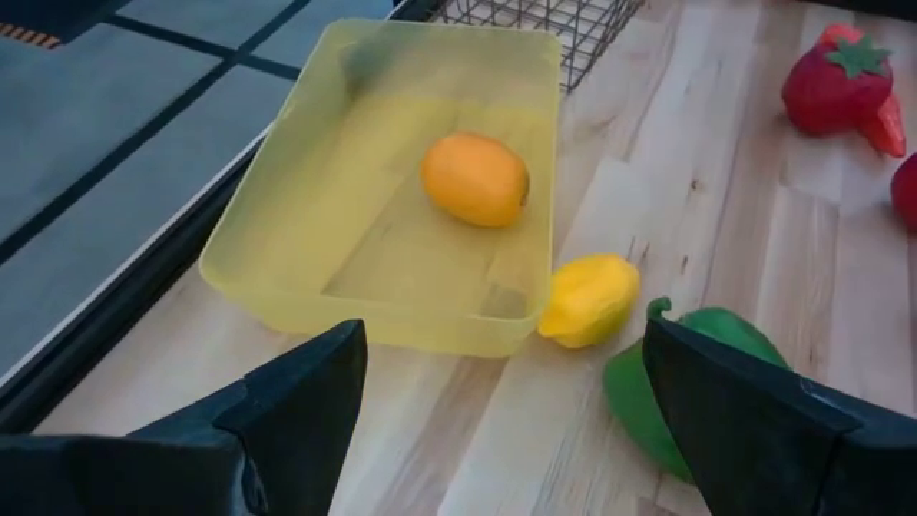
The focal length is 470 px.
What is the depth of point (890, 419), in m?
0.061
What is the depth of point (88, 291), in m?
1.306
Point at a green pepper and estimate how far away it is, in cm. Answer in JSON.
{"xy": [711, 321], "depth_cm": 22.0}
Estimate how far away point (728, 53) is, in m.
0.451
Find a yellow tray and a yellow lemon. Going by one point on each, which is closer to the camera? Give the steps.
Yellow tray: at (335, 248), depth: about 33.0 cm
Yellow lemon: at (596, 281), depth: about 26.0 cm
Comparison: 26.0 < 33.0
Closer: yellow lemon
